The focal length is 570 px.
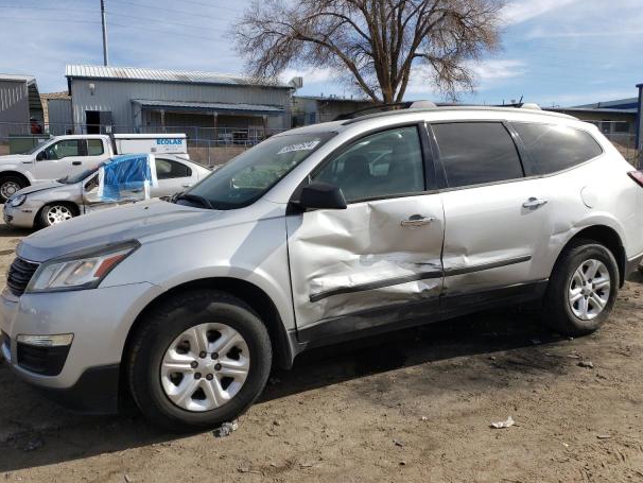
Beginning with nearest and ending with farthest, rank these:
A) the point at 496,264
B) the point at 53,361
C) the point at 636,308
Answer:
1. the point at 53,361
2. the point at 496,264
3. the point at 636,308

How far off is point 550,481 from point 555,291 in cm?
192

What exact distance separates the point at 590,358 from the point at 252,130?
1291 inches

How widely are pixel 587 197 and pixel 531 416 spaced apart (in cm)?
188

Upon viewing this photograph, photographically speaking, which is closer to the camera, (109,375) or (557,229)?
(109,375)

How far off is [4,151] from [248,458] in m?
24.6

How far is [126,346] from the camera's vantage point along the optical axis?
119 inches

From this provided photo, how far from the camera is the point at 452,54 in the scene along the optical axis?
31193 mm

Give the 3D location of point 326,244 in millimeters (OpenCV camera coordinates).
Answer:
(29, 19, 3408)

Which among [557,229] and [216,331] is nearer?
[216,331]

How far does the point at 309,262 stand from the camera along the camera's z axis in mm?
3352

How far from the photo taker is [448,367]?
4.04m

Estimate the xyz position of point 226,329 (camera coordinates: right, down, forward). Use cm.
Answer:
(-52, 49, 316)

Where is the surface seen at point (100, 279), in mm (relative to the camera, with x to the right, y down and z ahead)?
(-1132, 196, 2926)

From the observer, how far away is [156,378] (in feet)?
9.84

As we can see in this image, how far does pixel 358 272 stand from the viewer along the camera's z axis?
3.51 metres

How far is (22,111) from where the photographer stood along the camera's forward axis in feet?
112

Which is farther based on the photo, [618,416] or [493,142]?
[493,142]

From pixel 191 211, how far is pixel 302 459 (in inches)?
62.6

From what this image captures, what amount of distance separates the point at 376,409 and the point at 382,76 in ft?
103

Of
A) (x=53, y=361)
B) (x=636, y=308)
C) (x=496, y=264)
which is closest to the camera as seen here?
(x=53, y=361)

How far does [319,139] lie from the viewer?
375cm

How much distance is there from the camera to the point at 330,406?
3.51 m
